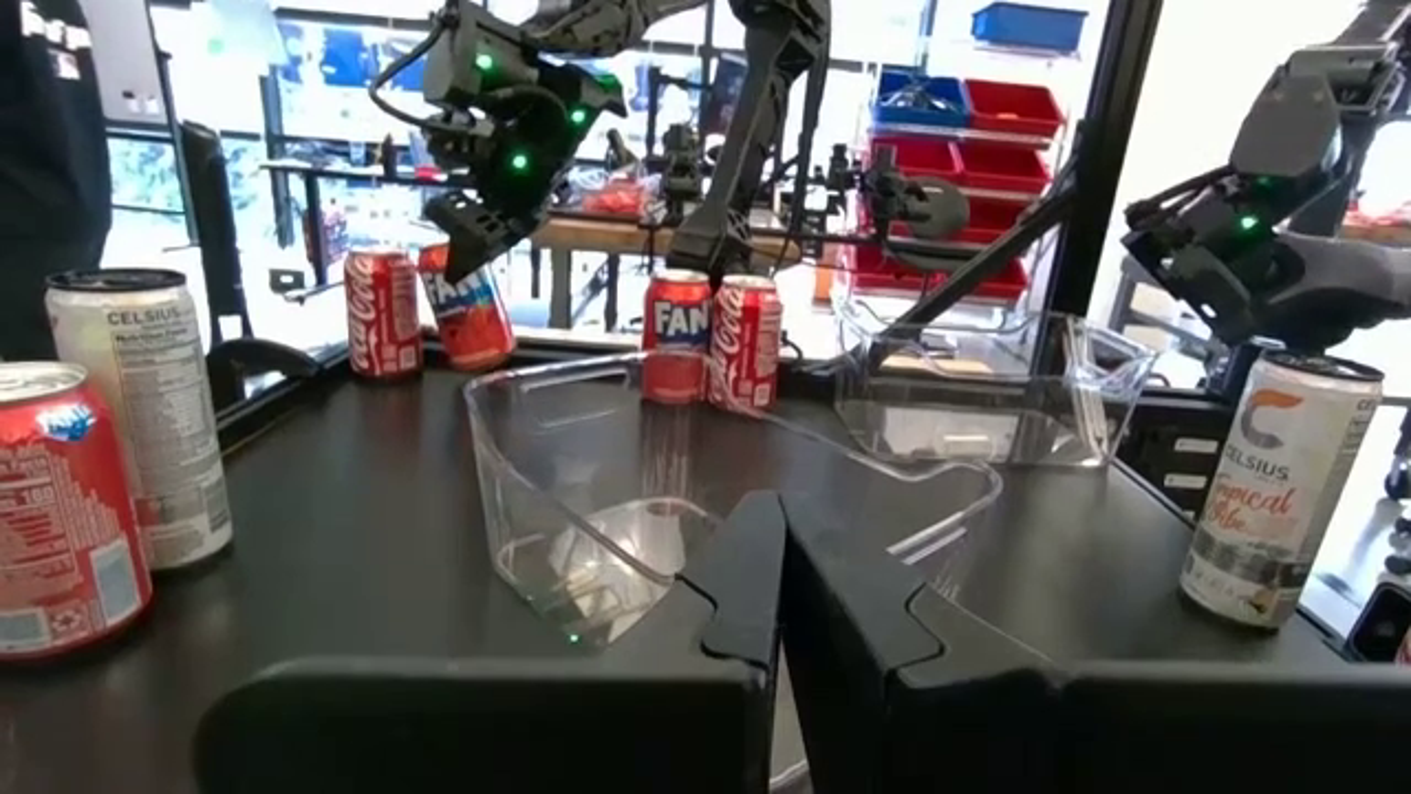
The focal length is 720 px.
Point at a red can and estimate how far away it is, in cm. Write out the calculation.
Location: (76, 581)
Edges: (76, 367), (76, 647)
Span in pixels = 647 - 367 = 280 px
True span ~ 12.6 cm
Depth = focal length * true span / span in pixels = 720 * 12.6 / 280 = 32.4 cm
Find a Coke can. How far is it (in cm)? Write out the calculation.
Location: (746, 323)
Edges: (739, 410), (751, 276)
Span in pixels = sqrt((751 - 739)**2 + (410 - 276)**2) = 135 px
True span ~ 12.9 cm
Depth = focal length * true span / span in pixels = 720 * 12.9 / 135 = 68.8 cm
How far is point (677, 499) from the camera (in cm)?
51.8
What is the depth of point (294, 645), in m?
0.35
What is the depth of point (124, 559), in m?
0.33
